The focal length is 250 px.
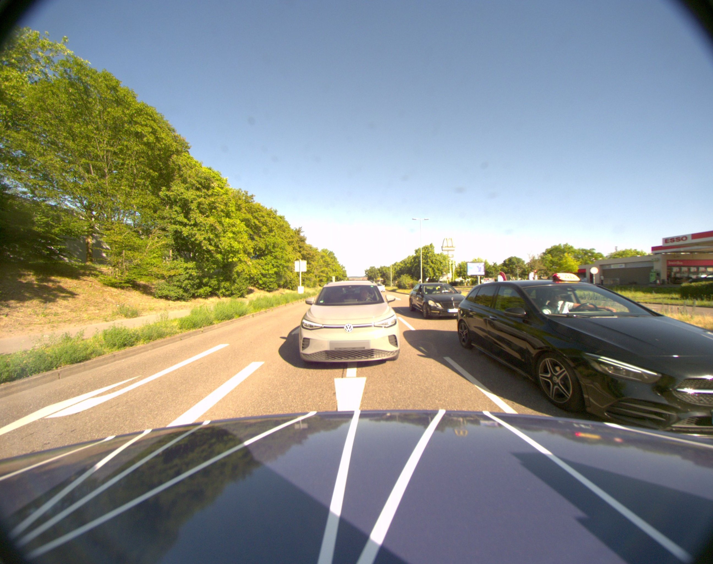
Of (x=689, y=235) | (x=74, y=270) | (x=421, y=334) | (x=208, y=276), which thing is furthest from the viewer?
(x=689, y=235)

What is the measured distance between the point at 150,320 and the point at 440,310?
12.2 meters

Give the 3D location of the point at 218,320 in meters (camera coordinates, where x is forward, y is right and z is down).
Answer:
(9.82, -5.48, 1.40)

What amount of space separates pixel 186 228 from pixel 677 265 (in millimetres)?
57618

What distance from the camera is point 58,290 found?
34.5ft

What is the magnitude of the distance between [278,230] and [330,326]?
93.8ft

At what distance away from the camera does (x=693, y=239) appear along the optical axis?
85.2 ft

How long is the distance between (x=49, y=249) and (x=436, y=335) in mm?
15721

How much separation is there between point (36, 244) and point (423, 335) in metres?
15.4

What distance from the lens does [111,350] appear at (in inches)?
224

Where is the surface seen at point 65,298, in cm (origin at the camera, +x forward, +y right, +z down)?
(1028, -1203, 58)

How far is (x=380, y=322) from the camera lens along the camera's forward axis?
4464 millimetres

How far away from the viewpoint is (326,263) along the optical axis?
7583cm

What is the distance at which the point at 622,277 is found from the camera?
130ft

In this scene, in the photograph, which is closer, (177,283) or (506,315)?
(506,315)

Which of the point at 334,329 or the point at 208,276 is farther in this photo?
the point at 208,276

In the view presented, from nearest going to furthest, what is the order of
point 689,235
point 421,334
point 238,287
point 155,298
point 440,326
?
point 421,334 < point 440,326 < point 155,298 < point 238,287 < point 689,235

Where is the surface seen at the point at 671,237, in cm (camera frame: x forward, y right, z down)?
(2780, 3483, -521)

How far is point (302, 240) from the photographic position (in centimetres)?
4674

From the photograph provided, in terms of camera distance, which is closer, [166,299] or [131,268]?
[131,268]

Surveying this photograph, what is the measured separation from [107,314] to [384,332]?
12438mm

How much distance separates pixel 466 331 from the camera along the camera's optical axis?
5.48 m

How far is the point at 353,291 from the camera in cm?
594
